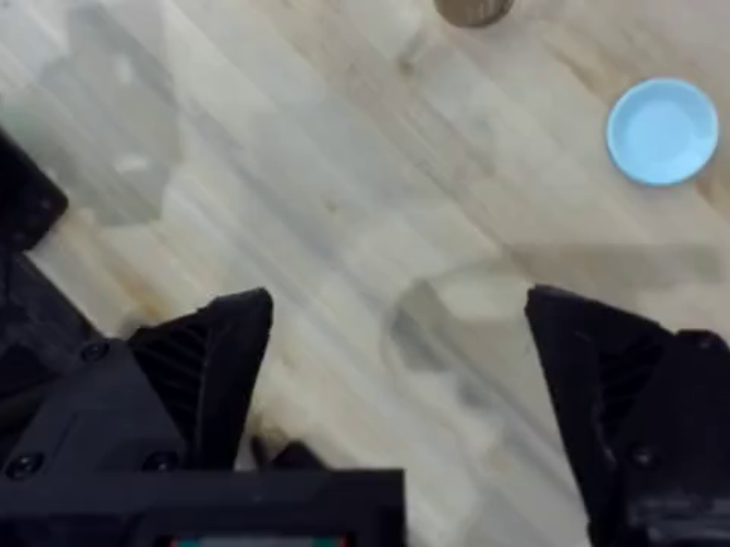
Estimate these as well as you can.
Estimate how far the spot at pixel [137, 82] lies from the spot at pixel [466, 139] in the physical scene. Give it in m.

0.292

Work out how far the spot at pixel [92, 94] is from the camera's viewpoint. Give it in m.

0.509

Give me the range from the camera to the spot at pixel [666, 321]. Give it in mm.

426

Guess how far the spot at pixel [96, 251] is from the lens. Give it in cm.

52.3

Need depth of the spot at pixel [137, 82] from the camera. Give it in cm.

49.9

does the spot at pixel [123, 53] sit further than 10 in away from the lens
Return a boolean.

true

